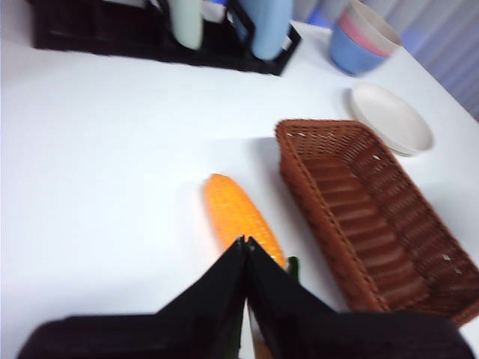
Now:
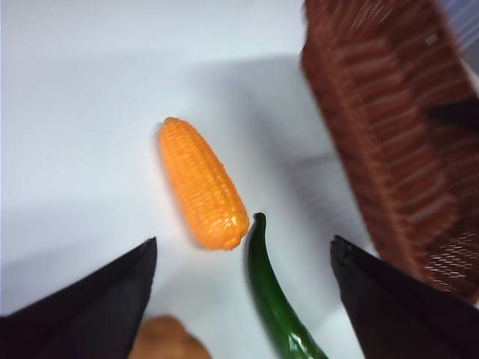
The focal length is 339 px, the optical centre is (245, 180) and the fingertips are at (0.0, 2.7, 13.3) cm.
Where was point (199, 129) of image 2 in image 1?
[236, 184]
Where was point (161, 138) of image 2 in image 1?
[207, 190]
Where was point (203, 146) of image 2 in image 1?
[243, 195]
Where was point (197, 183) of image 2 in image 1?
[239, 226]
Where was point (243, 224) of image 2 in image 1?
[281, 262]
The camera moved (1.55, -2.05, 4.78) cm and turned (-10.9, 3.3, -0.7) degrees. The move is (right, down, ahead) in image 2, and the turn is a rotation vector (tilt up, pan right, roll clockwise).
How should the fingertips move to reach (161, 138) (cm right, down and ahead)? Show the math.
Match in image 1: (207, 190)
Lens distortion: small
Corrected for the turn = (207, 190) rotated by (10.9, -3.3, 0.7) degrees = (187, 124)
Shift in x = 187 − 161 = 26 px
Pixels from centre = 187 − 245 = -58 px
Depth = (focal length × move right − pixels from centre × move ahead) / shift = (339 × 1.55 − (-58) × 4.78) / 26 = (525.45 − (-277.24)) / 26 = 802.69 / 26 = 30.9 cm
Right of the camera = (x − centre x) × depth / focal length = (161 − 245) × 30.9 / 339 = -7.7 cm
Down from the camera = (y − centre y) × depth / focal length = (138 − 180) × 30.9 / 339 = -3.8 cm
From the fingertips = (right, down, depth) − fingertips = (-7.7, -3.8, 30.9) − (0.0, 2.7, 13.3) = (-7.7, -6.5, 17.6) cm
Between the fingers? no
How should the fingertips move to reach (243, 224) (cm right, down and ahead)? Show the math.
Match in image 1: (281, 262)
Lens distortion: small
Corrected for the turn = (281, 262) rotated by (10.9, -3.3, 0.7) degrees = (260, 196)
Shift in y = 196 − 224 = -28 px
Pixels from centre = 196 − 180 = 16 px
Depth = (focal length × move down − pixels from centre × move ahead) / shift = (339 × (-2.05) − 16 × 4.78) / (-28) = (-694.95 − 76.48) / (-28) = -771.43 / (-28) = 27.6 cm
Right of the camera = (x − centre x) × depth / focal length = (243 − 245) × 27.6 / 339 = -0.2 cm
Down from the camera = (y − centre y) × depth / focal length = (224 − 180) × 27.6 / 339 = 3.6 cm
From the fingertips = (right, down, depth) − fingertips = (-0.2, 3.6, 27.6) − (0.0, 2.7, 13.3) = (-0.2, 0.9, 14.3) cm
Between the fingers? no
